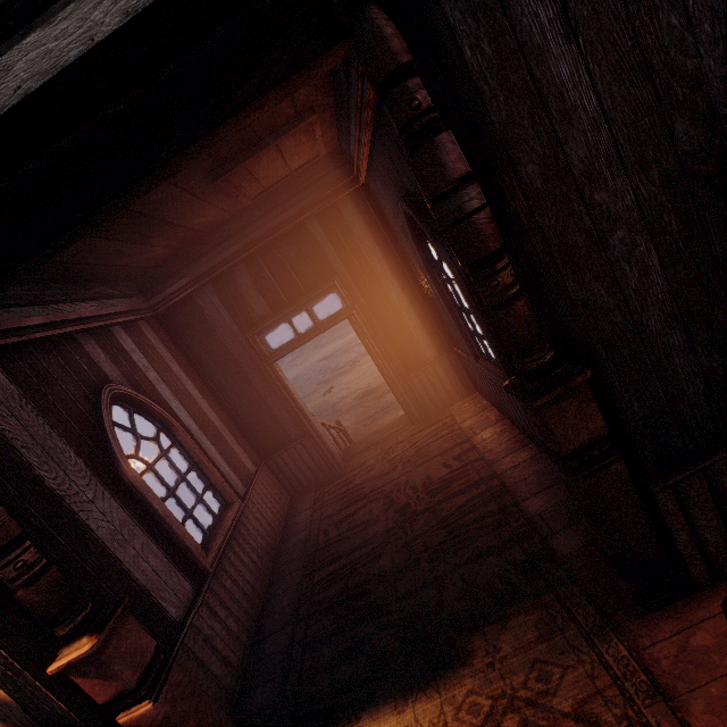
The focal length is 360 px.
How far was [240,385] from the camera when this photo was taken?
598 cm

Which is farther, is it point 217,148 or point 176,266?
point 176,266

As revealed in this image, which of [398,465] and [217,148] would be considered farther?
[398,465]

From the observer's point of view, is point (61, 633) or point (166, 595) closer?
point (61, 633)

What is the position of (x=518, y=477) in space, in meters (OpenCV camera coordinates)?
(1.66, 1.22, 3.88)

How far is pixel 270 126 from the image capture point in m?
3.59

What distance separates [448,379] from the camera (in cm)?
605

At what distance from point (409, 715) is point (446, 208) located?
3216mm

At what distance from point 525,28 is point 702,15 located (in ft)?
2.52

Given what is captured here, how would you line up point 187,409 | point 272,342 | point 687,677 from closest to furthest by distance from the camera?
point 687,677 → point 187,409 → point 272,342

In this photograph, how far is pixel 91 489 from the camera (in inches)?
128

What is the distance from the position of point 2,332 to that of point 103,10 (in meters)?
3.04

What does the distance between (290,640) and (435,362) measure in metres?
4.10

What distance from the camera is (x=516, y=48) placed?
61.5 inches

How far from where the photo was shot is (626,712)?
6.34ft

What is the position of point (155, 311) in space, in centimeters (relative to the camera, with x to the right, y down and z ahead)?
(-319, -79, 557)

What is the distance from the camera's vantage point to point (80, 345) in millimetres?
4012

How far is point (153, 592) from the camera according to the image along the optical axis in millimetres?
3252

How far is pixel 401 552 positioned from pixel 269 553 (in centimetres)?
220

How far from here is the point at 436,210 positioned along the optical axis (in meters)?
1.81

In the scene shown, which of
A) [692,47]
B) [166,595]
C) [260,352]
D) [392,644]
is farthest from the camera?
[260,352]

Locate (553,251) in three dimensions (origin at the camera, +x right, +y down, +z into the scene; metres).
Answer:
(0.92, -0.54, 1.76)

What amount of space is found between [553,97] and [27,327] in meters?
4.52
